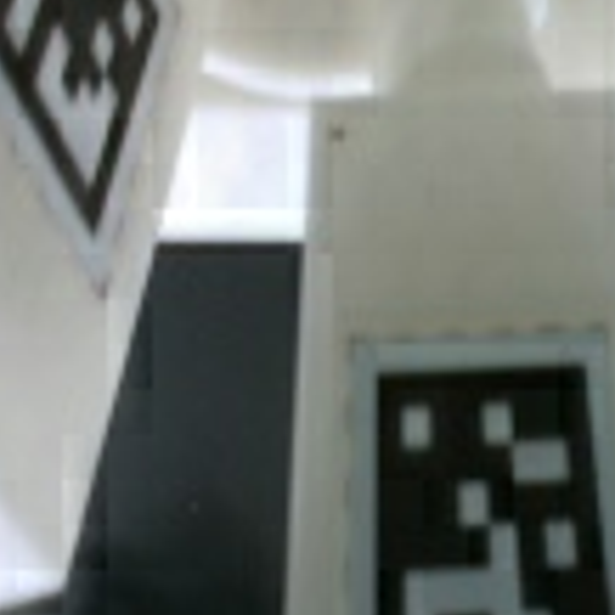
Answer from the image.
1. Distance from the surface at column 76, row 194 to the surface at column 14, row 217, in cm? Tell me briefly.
Around 0.9 centimeters, point to point.
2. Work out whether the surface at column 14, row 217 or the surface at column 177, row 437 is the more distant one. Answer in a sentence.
It would be the surface at column 177, row 437.
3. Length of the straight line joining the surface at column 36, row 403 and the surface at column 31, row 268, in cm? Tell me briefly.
About 0.8 centimeters.
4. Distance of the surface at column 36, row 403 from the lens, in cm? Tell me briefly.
Approximately 10.1 centimeters.
